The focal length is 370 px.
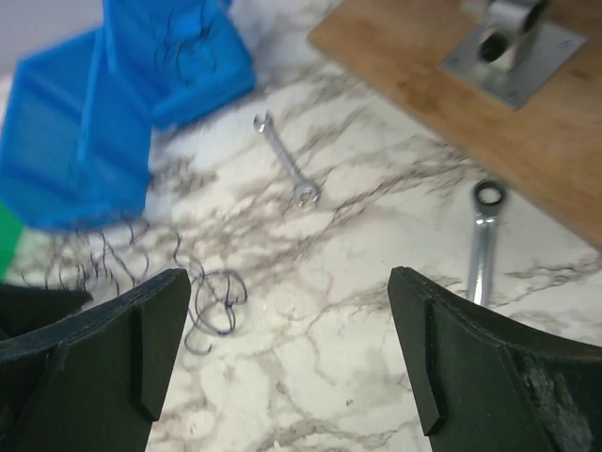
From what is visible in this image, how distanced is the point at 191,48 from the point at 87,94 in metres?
0.194

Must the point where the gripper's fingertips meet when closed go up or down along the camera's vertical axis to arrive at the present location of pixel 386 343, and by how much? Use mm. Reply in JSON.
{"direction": "down", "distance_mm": 90}

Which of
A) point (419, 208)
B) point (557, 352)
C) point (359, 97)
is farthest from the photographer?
point (359, 97)

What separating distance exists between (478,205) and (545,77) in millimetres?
147

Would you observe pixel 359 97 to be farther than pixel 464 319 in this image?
Yes

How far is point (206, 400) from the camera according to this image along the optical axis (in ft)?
1.275

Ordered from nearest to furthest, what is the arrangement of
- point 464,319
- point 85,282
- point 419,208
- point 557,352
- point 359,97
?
point 557,352, point 464,319, point 419,208, point 359,97, point 85,282

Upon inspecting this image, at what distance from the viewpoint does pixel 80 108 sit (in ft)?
1.895

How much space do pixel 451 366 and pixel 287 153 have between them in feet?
1.263

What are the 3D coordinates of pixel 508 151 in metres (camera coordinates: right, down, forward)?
(0.199, -0.075, 0.356)

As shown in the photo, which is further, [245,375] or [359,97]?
[359,97]

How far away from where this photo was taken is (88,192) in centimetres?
53.7

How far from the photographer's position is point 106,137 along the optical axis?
0.440m

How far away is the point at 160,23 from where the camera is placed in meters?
0.584

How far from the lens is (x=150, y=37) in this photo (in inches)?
22.09

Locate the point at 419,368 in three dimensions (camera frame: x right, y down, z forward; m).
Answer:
(0.037, 0.045, 0.117)

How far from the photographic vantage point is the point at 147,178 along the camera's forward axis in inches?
19.75

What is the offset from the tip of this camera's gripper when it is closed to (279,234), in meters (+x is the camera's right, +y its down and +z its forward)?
(-0.021, -0.013, 0.272)

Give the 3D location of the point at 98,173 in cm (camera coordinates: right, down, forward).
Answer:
(-23.3, -6.2, 41.6)

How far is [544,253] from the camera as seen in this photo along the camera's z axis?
1.084 ft

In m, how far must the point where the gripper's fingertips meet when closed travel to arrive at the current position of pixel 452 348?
0.074

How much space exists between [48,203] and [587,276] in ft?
2.050

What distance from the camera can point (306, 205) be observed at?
42.1cm

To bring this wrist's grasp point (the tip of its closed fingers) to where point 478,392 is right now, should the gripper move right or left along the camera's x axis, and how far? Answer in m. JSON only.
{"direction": "right", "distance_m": 0.043}

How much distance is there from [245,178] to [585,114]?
14.14 inches

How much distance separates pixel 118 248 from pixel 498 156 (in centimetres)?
46.6
